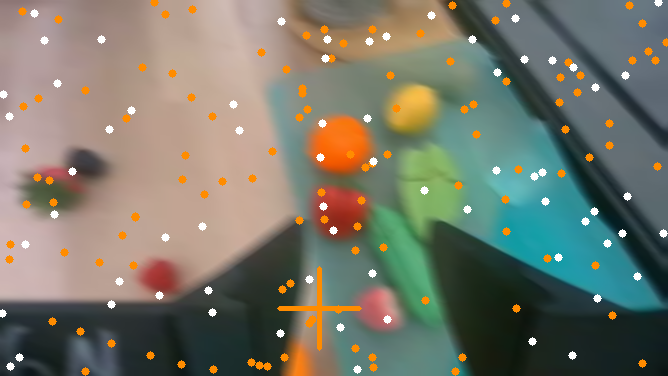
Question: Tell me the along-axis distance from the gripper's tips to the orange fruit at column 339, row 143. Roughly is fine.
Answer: 17 centimeters.

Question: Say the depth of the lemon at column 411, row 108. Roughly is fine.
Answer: 29 centimeters.

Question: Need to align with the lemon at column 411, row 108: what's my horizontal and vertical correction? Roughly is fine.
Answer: 6 centimeters to the right, 2 centimeters up.

